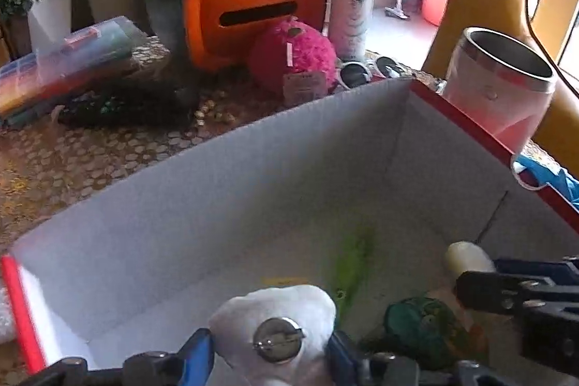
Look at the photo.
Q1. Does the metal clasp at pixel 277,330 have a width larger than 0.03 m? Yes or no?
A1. no

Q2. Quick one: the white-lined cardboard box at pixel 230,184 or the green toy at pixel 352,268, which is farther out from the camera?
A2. the green toy

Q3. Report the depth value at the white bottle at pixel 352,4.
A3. roughly 0.369 m

